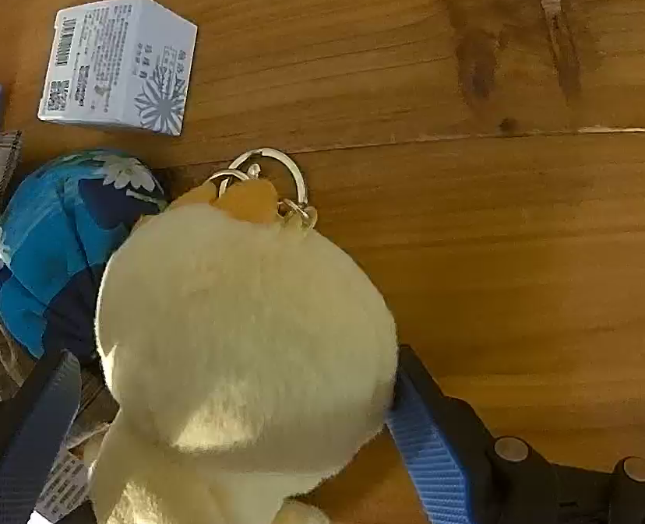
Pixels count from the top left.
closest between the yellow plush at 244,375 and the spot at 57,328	yellow plush at 244,375
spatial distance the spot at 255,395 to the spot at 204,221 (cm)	3.9
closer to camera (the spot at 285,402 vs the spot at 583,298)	spot at 285,402
